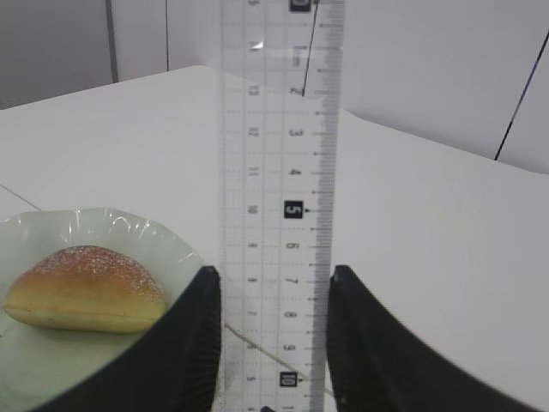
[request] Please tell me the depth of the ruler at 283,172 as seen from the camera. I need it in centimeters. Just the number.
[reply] 10.5
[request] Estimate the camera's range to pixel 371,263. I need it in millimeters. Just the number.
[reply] 458
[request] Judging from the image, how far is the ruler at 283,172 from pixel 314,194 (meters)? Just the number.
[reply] 0.010
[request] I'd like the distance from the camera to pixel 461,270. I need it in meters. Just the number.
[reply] 0.461
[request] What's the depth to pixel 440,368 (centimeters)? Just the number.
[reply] 7.1
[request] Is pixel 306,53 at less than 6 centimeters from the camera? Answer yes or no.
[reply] no
